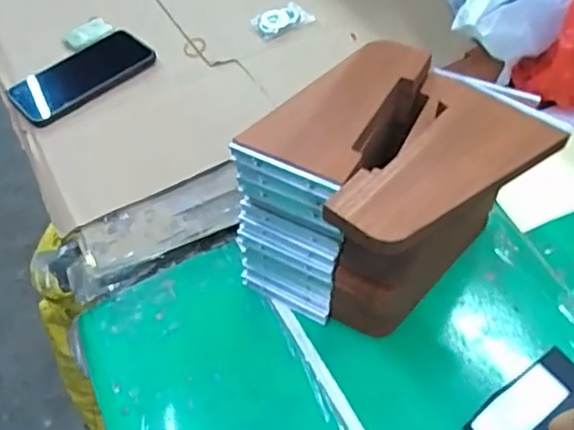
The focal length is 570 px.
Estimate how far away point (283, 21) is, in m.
0.71
